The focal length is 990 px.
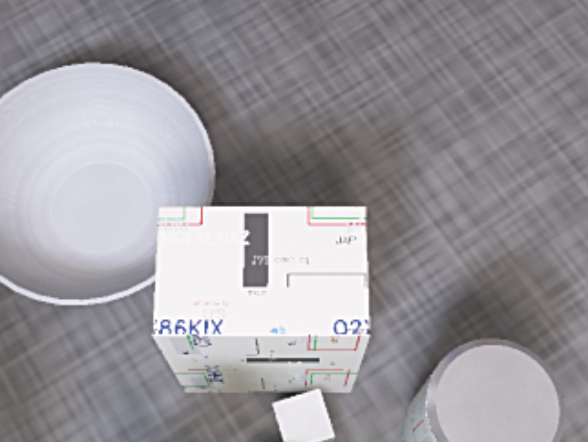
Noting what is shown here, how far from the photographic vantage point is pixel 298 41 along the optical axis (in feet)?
2.208

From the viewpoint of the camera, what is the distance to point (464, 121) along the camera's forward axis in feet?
2.144

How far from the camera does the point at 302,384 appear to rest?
0.568 m

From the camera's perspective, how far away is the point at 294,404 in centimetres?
56.4

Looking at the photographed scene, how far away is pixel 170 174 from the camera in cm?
62.7

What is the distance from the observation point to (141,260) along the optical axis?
24.02 inches

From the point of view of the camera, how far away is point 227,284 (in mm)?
457
